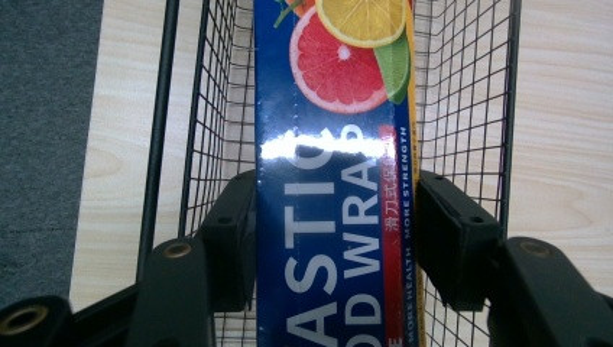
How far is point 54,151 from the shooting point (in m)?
0.81

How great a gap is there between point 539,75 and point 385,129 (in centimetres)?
22.7

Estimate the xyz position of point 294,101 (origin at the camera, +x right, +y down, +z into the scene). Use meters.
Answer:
(-0.004, -0.020, 0.089)

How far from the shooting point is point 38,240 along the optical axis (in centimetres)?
79.8

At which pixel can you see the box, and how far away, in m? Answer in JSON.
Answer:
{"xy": [333, 180], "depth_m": 0.087}

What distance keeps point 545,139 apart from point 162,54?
270mm

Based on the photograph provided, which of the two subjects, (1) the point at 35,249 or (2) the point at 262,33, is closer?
(2) the point at 262,33

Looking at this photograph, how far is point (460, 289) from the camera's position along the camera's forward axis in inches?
2.87

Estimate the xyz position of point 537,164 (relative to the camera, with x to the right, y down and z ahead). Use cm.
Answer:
(17.6, -0.7, 23.8)

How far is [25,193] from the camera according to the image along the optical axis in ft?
2.62

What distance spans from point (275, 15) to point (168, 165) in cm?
15.1

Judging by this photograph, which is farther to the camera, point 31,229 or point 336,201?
point 31,229

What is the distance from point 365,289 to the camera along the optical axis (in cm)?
8.4

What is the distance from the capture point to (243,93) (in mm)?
212

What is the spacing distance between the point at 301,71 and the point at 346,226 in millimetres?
45

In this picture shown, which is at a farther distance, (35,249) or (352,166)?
(35,249)

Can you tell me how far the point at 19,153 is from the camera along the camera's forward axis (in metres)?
0.80

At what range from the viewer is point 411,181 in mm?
88
